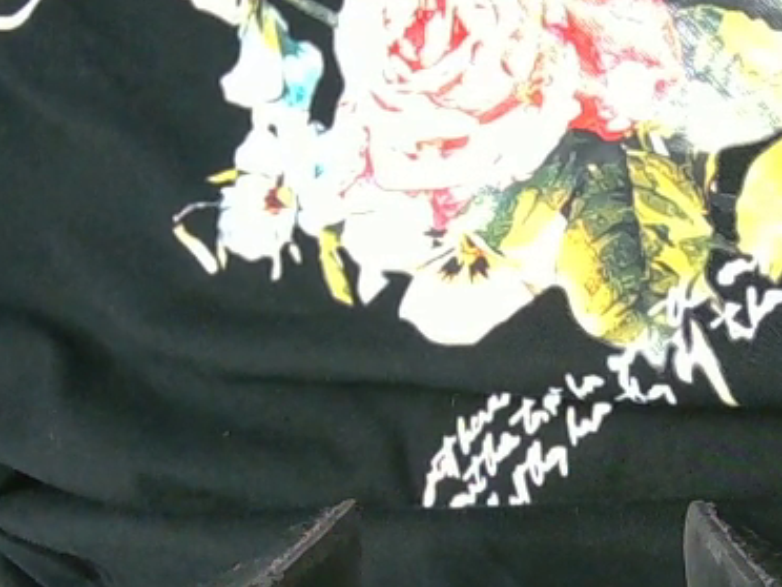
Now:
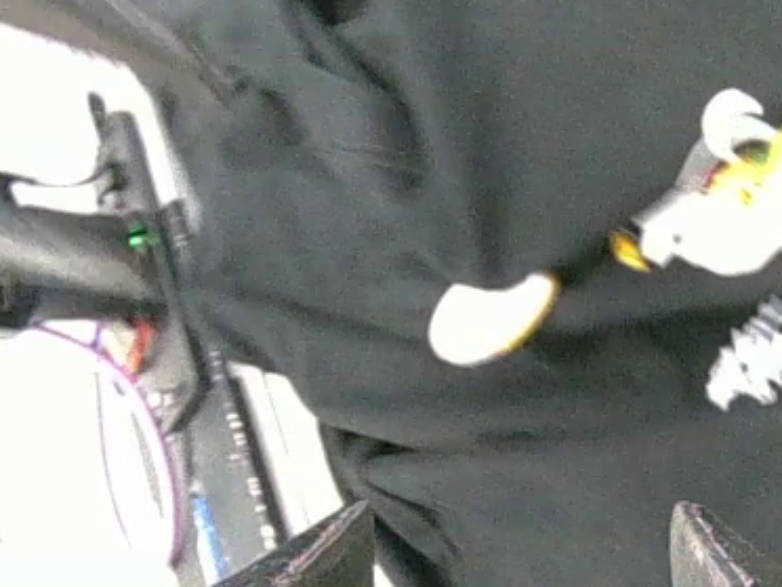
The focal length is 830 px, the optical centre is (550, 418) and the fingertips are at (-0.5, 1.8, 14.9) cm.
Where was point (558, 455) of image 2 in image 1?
[245, 529]
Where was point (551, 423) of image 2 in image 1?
[238, 489]
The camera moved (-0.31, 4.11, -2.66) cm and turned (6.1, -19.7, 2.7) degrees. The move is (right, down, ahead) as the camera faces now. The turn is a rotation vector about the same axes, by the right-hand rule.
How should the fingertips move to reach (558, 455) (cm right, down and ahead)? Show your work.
Same point in image 1: (245, 529)
Lens distortion: small
Without the rotation = (245, 529) rotated by (-6.1, 19.7, -2.7) degrees = (548, 619)
Parallax in y = 619 - 455 = 164 px
Pixels from centre = 619 - 418 = 201 px
Depth = (focal length * move down - pixels from centre * move ahead) / parallax = (830 * 4.11 - 201 * (-2.66)) / 164 = (3411.3 - (-534.66)) / 164 = 3945.96 / 164 = 24.1 cm
Right of the camera = (x - centre x) * depth / focal length = (558 - 550) * 24.1 / 830 = 0.2 cm
Down from the camera = (y - centre y) * depth / focal length = (455 - 418) * 24.1 / 830 = 1.1 cm
From the fingertips = (right, down, depth) - fingertips = (0.2, 1.1, 24.1) - (-0.5, 1.8, 14.9) = (0.7, -0.7, 9.2) cm
Would closing now pinch that exact spot? no
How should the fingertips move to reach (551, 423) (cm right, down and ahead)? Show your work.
Same point in image 1: (238, 489)
Lens distortion: small
Without the rotation = (238, 489) rotated by (-6.1, 19.7, -2.7) degrees = (540, 580)
Parallax in y = 580 - 423 = 157 px
Pixels from centre = 580 - 418 = 162 px
Depth = (focal length * move down - pixels from centre * move ahead) / parallax = (830 * 4.11 - 162 * (-2.66)) / 157 = (3411.3 - (-430.92)) / 157 = 3842.22 / 157 = 24.5 cm
Right of the camera = (x - centre x) * depth / focal length = (551 - 550) * 24.5 / 830 = 0.0 cm
Down from the camera = (y - centre y) * depth / focal length = (423 - 418) * 24.5 / 830 = 0.1 cm
From the fingertips = (right, down, depth) - fingertips = (0.0, 0.1, 24.5) - (-0.5, 1.8, 14.9) = (0.5, -1.7, 9.6) cm
Would closing now pinch that exact spot? no
